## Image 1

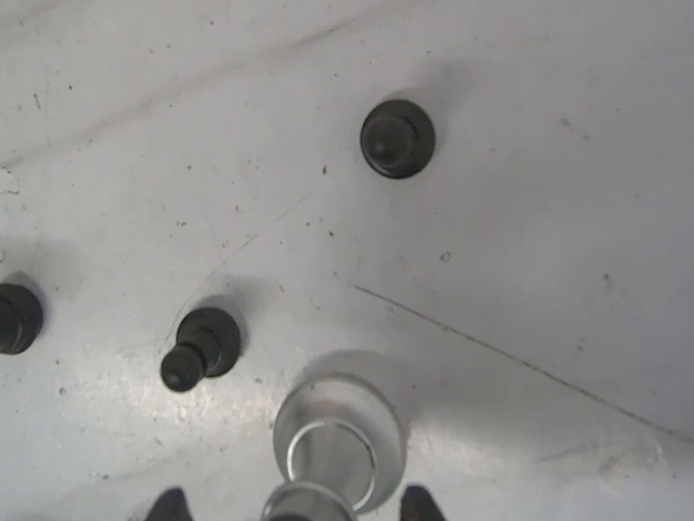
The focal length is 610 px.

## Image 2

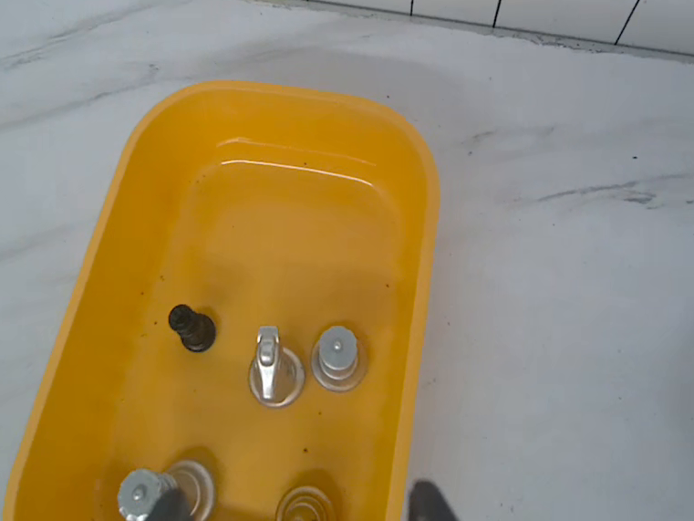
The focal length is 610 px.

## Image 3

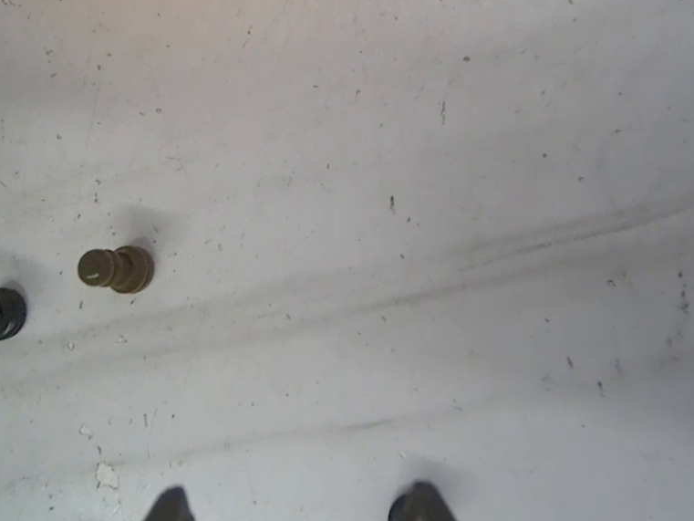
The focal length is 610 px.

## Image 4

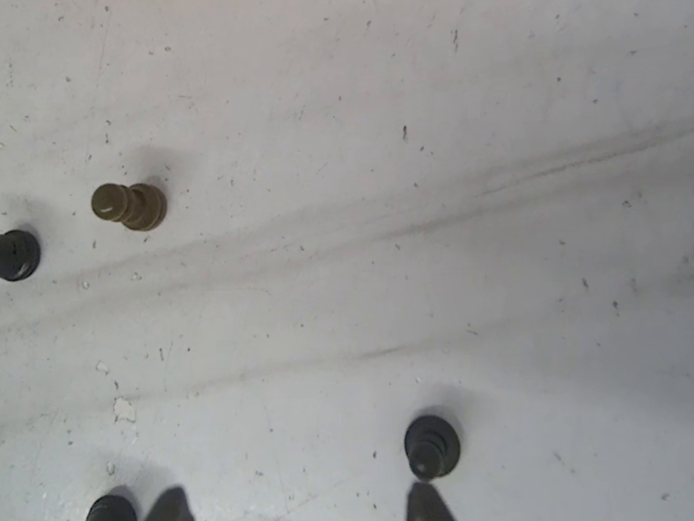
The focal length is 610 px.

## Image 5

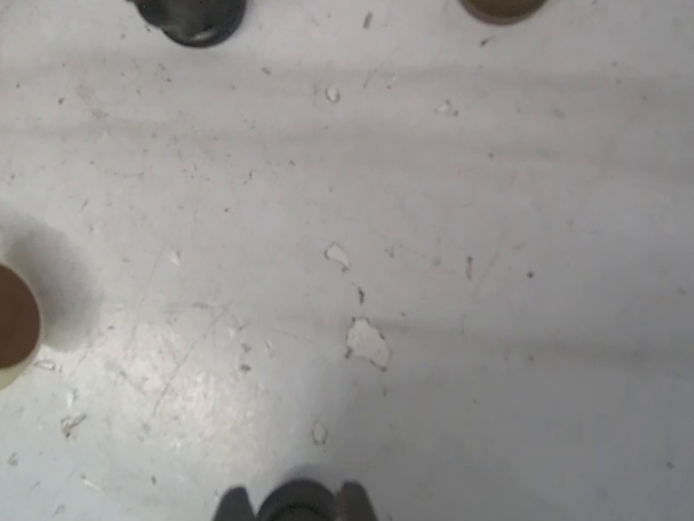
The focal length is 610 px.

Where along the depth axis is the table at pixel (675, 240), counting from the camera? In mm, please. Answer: Maybe 108 mm.
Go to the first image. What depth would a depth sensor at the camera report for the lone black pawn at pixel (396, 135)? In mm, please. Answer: 126 mm or so.
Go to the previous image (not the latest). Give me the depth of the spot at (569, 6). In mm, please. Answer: 185 mm, roughly.
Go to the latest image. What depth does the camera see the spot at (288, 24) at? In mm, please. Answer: Roughly 108 mm from the viewpoint.
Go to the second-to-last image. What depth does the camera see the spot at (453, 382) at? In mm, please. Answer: Roughly 190 mm.
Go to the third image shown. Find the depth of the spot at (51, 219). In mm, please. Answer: The depth is 222 mm.
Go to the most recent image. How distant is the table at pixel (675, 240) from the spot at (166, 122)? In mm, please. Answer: About 91 mm, straight-line.
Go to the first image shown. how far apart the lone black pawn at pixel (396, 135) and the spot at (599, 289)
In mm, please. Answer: Looks like 51 mm.
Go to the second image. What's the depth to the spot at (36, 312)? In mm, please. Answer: Approximately 359 mm.
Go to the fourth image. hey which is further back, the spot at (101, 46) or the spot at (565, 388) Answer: The spot at (101, 46) sits farther back.
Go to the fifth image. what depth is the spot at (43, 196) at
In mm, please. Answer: I'd estimate 117 mm.
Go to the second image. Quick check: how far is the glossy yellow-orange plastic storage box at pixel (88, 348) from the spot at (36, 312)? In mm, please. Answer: approx 82 mm
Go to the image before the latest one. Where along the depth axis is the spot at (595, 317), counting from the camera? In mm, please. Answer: That's 183 mm.
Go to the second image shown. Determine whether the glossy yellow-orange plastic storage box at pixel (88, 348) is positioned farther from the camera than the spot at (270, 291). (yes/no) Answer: No.
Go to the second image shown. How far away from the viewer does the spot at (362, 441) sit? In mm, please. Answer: Roughly 326 mm.
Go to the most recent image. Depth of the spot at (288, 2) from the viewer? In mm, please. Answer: 107 mm, roughly.
